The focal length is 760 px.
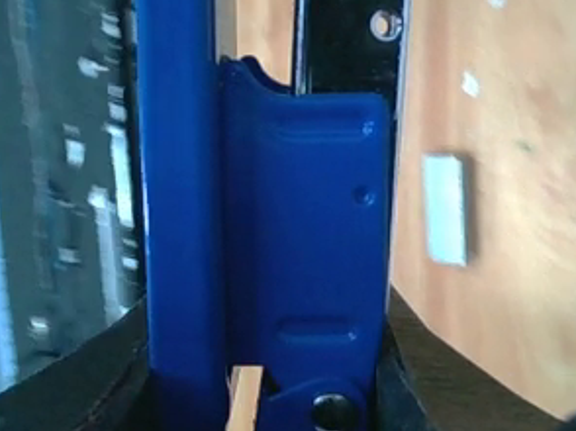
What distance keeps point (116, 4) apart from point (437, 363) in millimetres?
283

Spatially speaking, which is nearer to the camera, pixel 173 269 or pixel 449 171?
pixel 173 269

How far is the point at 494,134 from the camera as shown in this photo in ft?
0.756

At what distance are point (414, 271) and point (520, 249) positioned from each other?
1.58 inches

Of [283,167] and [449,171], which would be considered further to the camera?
[449,171]

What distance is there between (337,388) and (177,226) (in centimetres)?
3.0

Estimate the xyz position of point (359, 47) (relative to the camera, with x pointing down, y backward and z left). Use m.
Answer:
(-0.021, -0.096, -0.009)

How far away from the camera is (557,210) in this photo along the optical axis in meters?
0.223

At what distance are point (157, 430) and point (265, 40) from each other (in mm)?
226

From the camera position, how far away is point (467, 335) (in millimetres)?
252

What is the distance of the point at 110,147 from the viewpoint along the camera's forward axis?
35.4 cm

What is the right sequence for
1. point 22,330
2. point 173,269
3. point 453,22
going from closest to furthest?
point 173,269
point 453,22
point 22,330

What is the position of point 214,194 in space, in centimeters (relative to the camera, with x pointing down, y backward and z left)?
(-0.3, -9.1, 0.9)

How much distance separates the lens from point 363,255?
9.6 centimetres

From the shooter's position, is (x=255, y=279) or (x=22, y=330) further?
(x=22, y=330)

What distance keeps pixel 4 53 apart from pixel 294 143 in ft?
1.131

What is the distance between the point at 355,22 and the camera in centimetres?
9.5

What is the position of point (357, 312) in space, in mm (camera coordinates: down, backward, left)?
(12, -98, -9)

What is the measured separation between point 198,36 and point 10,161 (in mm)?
355

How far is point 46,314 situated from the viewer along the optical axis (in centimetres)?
42.1

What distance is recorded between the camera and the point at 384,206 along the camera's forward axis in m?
0.096

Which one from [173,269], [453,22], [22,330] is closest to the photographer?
[173,269]

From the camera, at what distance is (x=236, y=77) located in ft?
0.303
